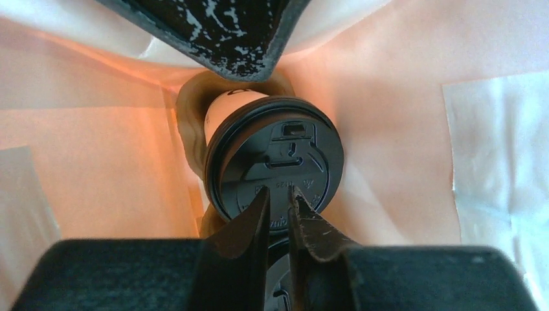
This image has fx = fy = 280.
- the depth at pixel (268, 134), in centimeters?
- Maybe 15.8 cm.
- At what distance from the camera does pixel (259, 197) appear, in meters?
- About 0.125 m from the camera.
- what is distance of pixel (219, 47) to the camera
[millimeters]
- 60 mm from the camera.
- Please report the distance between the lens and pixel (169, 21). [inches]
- 2.1 in from the camera.
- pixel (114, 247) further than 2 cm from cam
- Yes.
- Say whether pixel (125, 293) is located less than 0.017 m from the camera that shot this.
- No.
